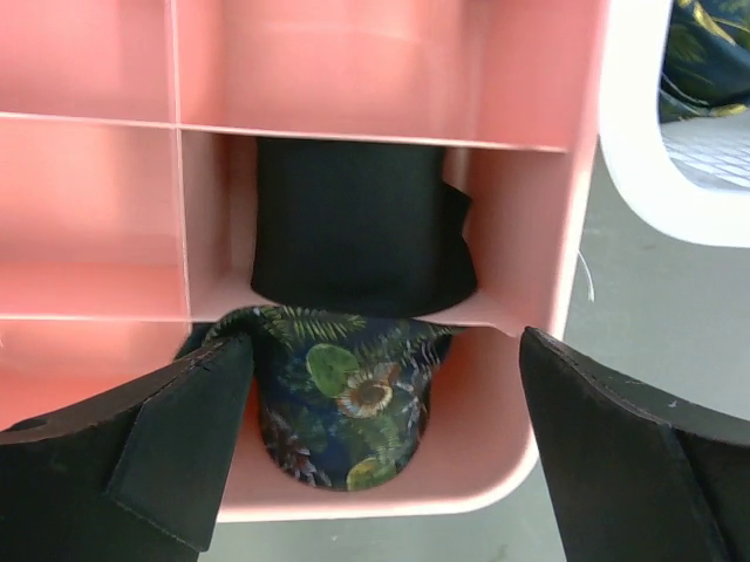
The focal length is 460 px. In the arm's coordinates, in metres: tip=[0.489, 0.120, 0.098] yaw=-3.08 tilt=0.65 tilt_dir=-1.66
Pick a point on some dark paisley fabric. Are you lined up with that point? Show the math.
Dark paisley fabric: pixel (345, 379)
Going straight down, the gripper lands at: (383, 340)
Gap right in the picture ≈ -0.013 m
Gap up in the picture ≈ -0.009 m
Picture right, in the arm's axes = (cos(yaw), sin(yaw)) = (cos(-3.08), sin(-3.08)) = (-0.998, -0.062)
Picture up, in the arm's axes = (-sin(yaw), cos(yaw)) = (0.062, -0.998)
Move = gap right × picture right + gap up × picture up = -0.013 × (-0.998, -0.062) + (-0.009) × (0.062, -0.998) = (0.012, 0.010) m
Target = tip + move = (0.489, 0.120) + (0.012, 0.010) = (0.501, 0.130) m
Distance to move = √(0.012² + 0.010²) = 0.016 m
Lined up (within 0.02 m)? 0.016 < 0.02, so yes
